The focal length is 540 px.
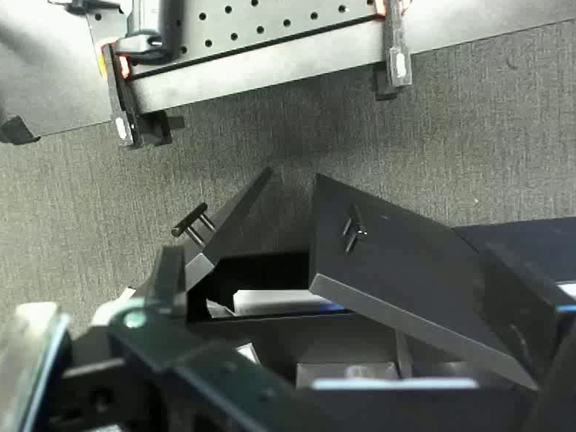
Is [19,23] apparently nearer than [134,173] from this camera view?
Yes

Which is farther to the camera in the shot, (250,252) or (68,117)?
(250,252)

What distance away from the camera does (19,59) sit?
1.855 ft

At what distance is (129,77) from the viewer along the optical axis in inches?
21.33

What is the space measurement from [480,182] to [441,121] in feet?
0.551

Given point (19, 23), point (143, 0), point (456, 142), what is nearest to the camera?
point (143, 0)

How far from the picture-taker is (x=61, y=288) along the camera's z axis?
1464 millimetres

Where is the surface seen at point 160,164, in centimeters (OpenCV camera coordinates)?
(-33.0, -13.3, 137.1)

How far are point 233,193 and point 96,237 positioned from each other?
1.306 feet

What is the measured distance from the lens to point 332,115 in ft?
4.287

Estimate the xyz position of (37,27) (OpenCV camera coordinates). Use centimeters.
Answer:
(-26.7, -20.2, 55.4)

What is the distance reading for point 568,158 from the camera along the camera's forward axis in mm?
1256

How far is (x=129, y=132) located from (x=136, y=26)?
3.87 inches

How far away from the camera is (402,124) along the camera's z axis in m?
1.284

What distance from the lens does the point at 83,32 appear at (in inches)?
21.53

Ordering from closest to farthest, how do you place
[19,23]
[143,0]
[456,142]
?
[143,0] < [19,23] < [456,142]

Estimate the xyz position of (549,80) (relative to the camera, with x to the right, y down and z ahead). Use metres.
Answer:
(0.562, -0.294, 1.222)

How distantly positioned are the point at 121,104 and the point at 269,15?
16.6cm

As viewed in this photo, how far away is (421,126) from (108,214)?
0.821m

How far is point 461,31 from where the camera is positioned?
51.4cm

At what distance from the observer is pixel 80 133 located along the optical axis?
4.487 ft

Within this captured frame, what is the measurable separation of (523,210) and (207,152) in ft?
2.488

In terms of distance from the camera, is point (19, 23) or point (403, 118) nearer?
point (19, 23)
